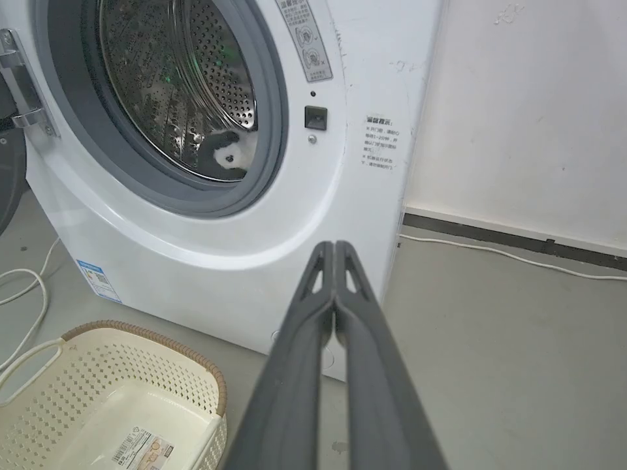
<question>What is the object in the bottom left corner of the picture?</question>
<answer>It is a cream-colored basket with small holes in its sides.</answer>
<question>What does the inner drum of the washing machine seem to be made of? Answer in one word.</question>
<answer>Metal</answer>
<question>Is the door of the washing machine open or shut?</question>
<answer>The washing machine's door is open.</answer>
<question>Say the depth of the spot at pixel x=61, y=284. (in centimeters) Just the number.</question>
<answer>79.4</answer>
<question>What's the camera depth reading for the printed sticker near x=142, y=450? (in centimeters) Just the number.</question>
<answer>50.7</answer>
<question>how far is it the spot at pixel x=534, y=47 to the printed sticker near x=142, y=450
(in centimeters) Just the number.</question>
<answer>101.8</answer>
